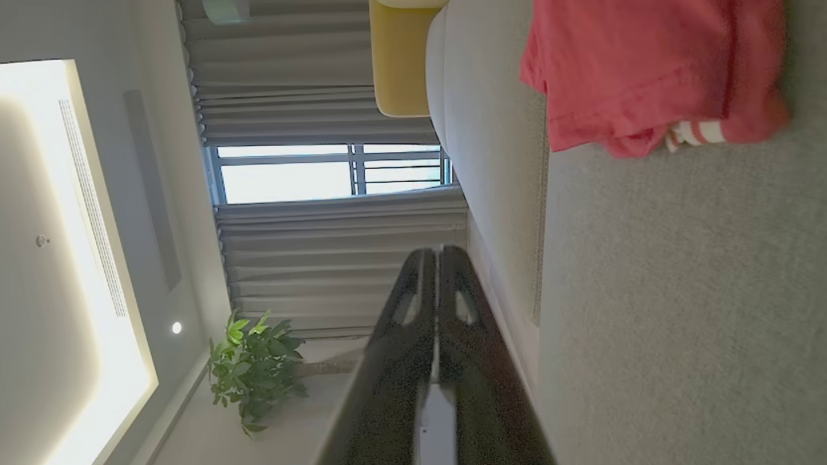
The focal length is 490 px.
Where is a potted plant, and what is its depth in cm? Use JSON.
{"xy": [256, 359], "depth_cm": 344.4}
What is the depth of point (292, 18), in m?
3.477
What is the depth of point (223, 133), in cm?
374.2
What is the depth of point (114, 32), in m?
3.051
